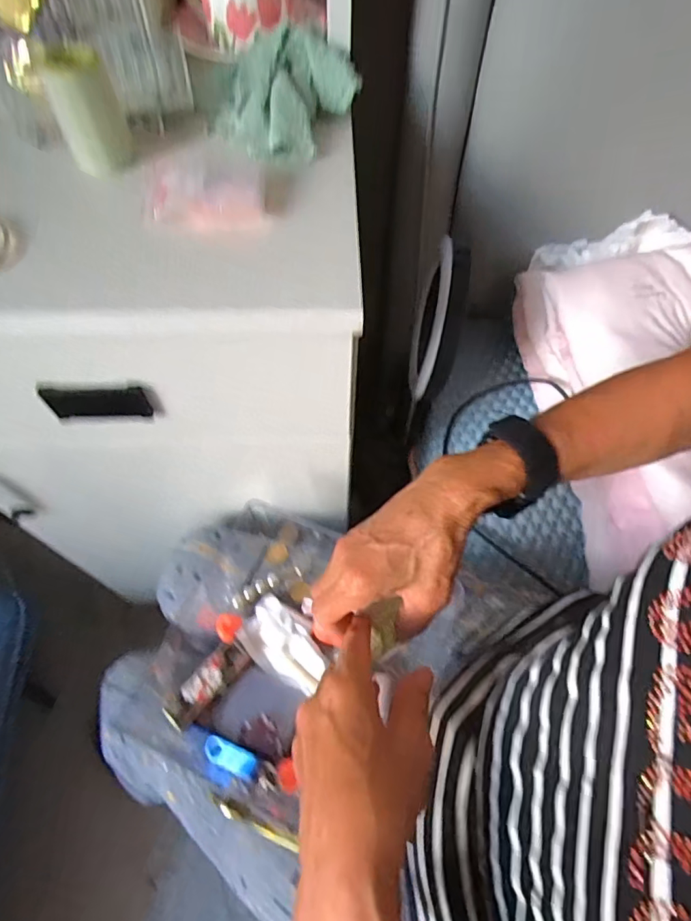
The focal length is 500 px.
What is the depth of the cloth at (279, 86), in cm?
38.1
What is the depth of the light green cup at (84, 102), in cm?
33.5
